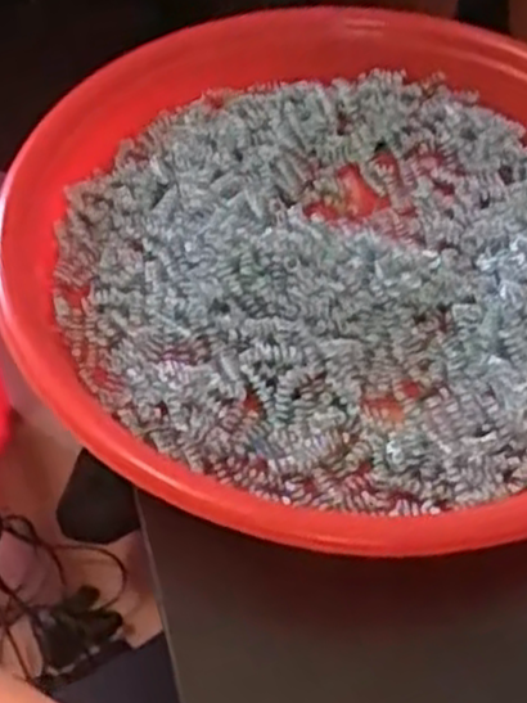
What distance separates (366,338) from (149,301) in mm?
74

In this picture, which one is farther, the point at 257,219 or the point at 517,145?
the point at 517,145

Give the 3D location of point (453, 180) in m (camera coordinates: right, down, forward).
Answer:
(0.071, -0.065, 0.389)

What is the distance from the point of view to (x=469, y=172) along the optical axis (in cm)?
39.1

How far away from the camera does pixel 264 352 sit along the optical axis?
32.5 cm

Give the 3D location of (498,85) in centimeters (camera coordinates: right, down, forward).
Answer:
(9.3, -10.6, 41.3)

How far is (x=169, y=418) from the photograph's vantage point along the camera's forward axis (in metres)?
0.310

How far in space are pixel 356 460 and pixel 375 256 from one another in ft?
0.251

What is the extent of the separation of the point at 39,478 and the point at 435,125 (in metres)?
1.054

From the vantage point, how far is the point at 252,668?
31.5cm

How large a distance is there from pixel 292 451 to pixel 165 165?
0.133 meters

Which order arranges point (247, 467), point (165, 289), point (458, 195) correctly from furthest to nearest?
point (458, 195) → point (165, 289) → point (247, 467)

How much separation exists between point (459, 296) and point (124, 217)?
0.402ft

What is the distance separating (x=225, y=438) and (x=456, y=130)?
6.76 inches

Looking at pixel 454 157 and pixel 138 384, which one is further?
pixel 454 157

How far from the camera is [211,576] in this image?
0.304 meters

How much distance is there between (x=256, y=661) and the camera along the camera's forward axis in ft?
1.035

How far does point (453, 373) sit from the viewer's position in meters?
0.329

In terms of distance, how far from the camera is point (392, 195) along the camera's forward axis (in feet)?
1.266

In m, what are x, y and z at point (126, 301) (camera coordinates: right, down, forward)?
(-0.047, -0.017, 0.337)

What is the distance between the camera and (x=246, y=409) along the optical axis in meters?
0.315

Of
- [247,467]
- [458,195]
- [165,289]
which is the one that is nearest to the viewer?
[247,467]

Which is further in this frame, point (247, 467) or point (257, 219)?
point (257, 219)
